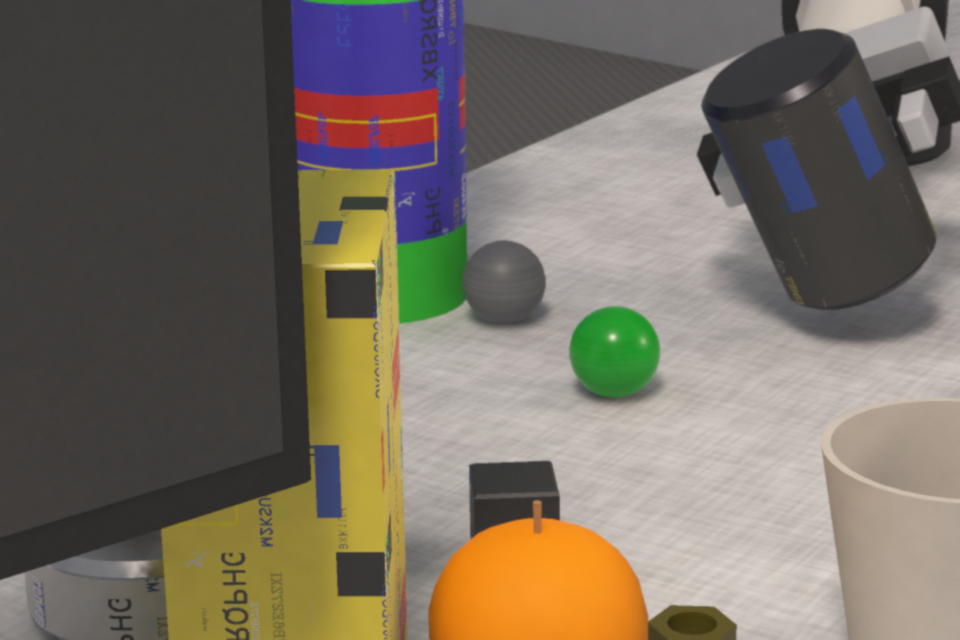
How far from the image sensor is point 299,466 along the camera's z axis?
0.60 metres

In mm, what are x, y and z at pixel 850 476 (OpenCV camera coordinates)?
(115, 49, 693)

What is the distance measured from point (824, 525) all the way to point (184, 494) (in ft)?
1.11

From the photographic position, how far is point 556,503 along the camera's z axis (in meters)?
0.80

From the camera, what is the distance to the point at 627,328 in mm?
951

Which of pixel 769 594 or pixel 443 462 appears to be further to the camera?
pixel 443 462

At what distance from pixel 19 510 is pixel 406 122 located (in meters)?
0.51

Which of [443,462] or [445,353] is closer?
[443,462]

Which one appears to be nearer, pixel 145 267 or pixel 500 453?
pixel 145 267

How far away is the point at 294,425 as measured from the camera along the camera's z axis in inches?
23.42

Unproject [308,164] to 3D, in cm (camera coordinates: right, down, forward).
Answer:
(-8.1, -7.3, 105.0)

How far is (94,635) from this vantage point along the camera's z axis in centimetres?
74.9

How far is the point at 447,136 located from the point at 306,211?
0.40 metres

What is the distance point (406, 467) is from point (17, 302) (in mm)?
384

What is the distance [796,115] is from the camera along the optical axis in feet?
3.16

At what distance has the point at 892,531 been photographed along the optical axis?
688 millimetres

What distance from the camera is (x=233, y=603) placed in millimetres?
644
